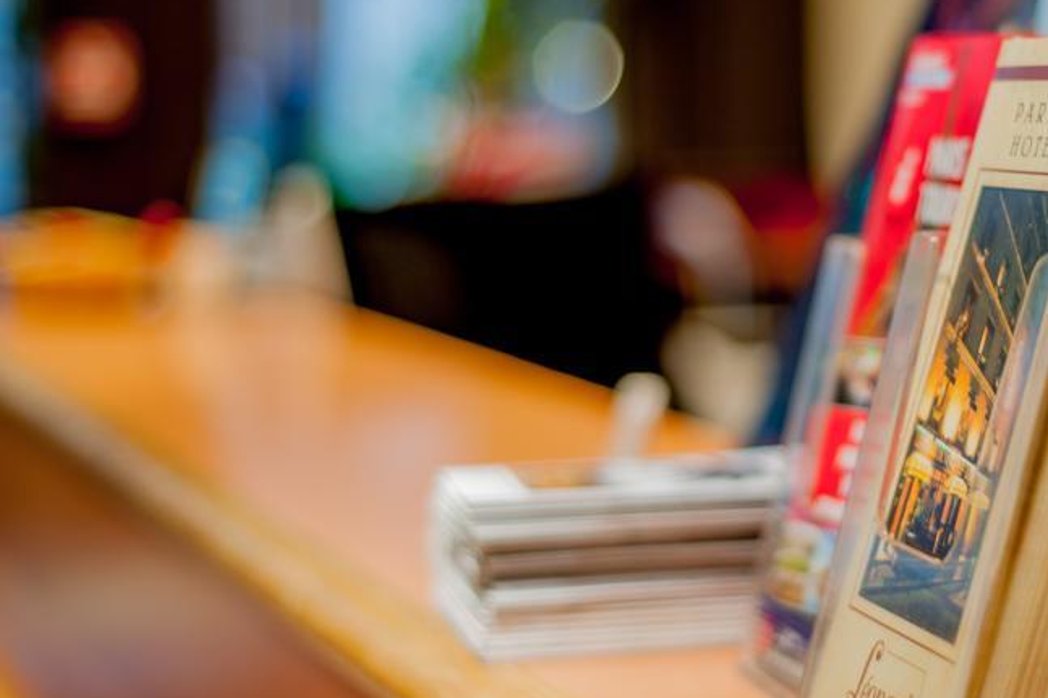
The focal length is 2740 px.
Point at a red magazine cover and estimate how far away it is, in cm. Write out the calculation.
Position in the image: (886, 243)
Edge pixels: (766, 671), (961, 34)
Span in the image = sqrt((961 - 766)^2 + (671 - 34)^2) = 666 px
Real span: about 20.4 cm
Distance from the camera = focal length * real span / span in the image = 2740 * 20.4 / 666 = 83.9 cm
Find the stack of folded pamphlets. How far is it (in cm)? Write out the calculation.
Position in the image: (603, 553)
Edge pixels: (433, 569), (758, 533)
Span in the image = sqrt((758 - 433)^2 + (569 - 533)^2) = 327 px
Real span: about 10.7 cm
Distance from the camera = focal length * real span / span in the image = 2740 * 10.7 / 327 = 89.7 cm
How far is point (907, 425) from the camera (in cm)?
70.8
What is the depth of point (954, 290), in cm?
70.2
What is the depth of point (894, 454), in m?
0.712
